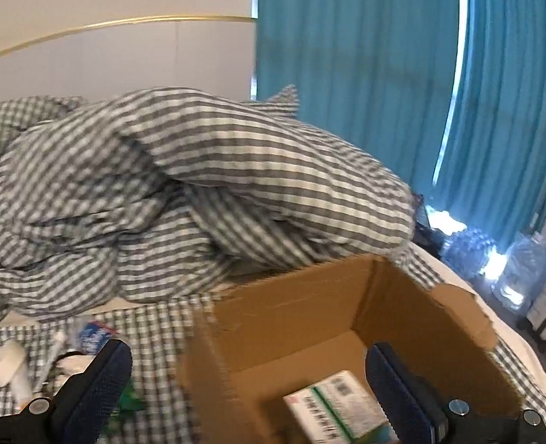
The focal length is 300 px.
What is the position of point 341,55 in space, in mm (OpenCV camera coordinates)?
(377, -891, 1412)

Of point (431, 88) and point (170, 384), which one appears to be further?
point (431, 88)

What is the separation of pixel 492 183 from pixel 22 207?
7.916 ft

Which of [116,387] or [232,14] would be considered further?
[232,14]

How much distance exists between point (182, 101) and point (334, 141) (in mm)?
259

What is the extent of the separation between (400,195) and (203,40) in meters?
1.077

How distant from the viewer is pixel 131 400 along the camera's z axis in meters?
0.303

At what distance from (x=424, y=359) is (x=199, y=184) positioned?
1.229ft

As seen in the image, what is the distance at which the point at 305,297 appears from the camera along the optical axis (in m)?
0.360

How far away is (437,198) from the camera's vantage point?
220.8 centimetres

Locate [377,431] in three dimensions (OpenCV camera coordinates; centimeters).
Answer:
(11.4, 20.9, 24.4)

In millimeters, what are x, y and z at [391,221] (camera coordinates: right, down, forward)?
(163, -4, 395)

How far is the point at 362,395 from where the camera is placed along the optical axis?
0.259m

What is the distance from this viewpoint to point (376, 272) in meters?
0.385

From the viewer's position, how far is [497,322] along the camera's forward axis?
17.66 inches

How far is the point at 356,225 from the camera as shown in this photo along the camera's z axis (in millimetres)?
363

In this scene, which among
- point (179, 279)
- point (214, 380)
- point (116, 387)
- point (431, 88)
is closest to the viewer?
point (116, 387)

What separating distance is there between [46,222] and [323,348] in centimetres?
46.1

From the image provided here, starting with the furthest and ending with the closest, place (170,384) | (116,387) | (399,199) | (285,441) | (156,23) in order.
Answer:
1. (156,23)
2. (399,199)
3. (170,384)
4. (285,441)
5. (116,387)

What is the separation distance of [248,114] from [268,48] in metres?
1.112

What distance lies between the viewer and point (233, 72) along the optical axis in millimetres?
1201

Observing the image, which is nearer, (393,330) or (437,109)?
(393,330)

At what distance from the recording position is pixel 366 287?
15.90 inches
